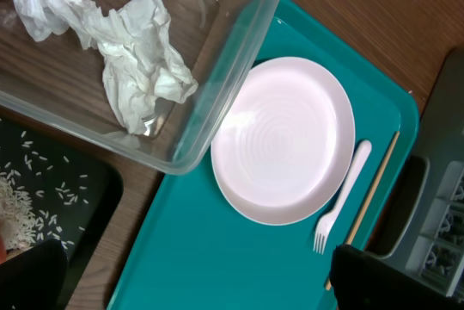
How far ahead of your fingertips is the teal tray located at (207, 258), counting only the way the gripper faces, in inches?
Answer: 6.6 in
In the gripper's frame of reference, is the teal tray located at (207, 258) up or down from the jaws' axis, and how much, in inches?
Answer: 7.0 in down
